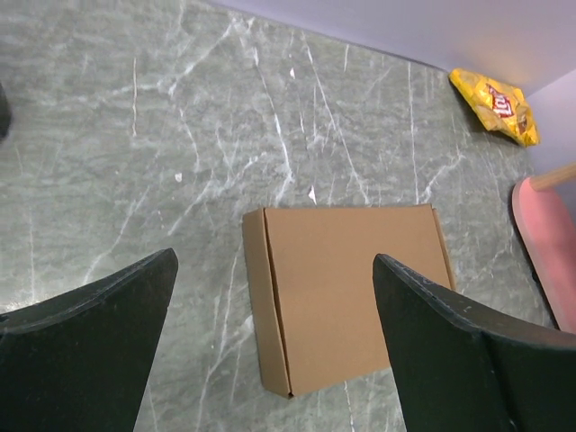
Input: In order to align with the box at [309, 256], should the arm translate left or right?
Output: right
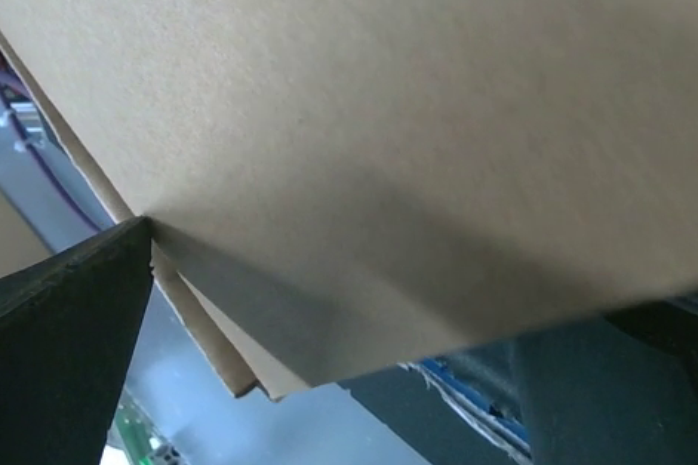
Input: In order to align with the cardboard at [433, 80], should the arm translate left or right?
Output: right
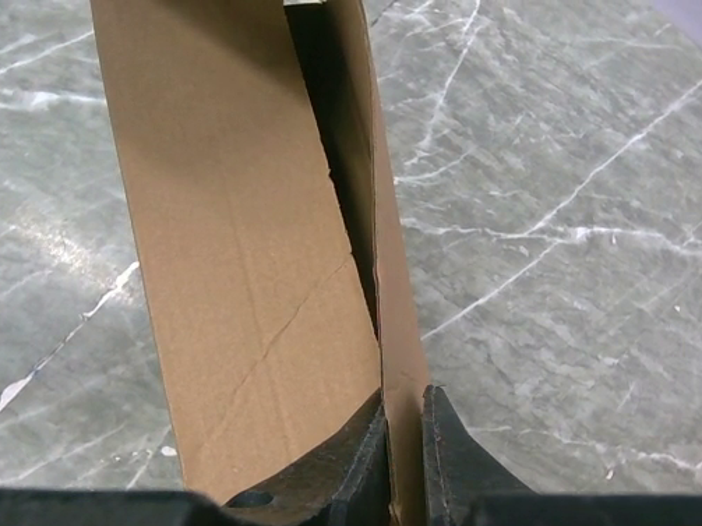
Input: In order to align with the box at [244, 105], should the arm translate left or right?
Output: left
